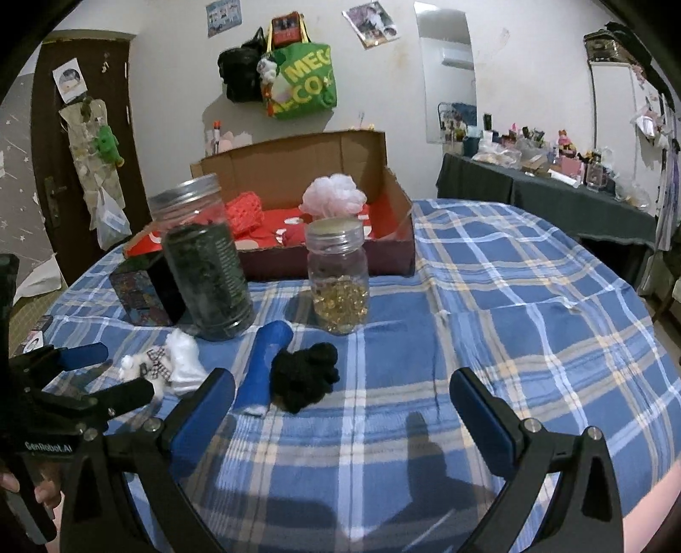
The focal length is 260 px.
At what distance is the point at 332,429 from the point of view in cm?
13.1

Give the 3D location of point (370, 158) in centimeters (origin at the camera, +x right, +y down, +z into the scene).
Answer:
(5.1, -23.8, 40.5)

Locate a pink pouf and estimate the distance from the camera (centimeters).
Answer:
[334,198], 34.2 centimeters

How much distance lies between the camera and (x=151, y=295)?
196 mm

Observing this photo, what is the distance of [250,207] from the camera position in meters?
0.36

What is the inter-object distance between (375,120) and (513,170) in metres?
0.69

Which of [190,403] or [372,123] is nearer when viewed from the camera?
[190,403]

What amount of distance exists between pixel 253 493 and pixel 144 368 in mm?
134

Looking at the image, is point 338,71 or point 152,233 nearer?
point 152,233

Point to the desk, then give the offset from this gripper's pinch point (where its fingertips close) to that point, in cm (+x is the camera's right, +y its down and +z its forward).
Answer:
[510, 340], offset (12.2, -0.4, 2.9)

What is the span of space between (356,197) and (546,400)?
0.33 metres

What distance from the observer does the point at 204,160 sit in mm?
409

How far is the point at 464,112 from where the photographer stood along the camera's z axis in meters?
0.99

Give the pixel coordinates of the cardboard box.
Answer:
[400,238]

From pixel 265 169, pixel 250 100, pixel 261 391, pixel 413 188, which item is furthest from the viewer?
pixel 413 188

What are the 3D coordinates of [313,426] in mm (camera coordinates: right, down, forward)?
(-15, 74, 133)

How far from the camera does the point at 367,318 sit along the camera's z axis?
200mm

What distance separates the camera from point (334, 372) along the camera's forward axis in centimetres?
14.3

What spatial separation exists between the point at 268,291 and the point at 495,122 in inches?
58.17

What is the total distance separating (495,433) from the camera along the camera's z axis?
0.07m
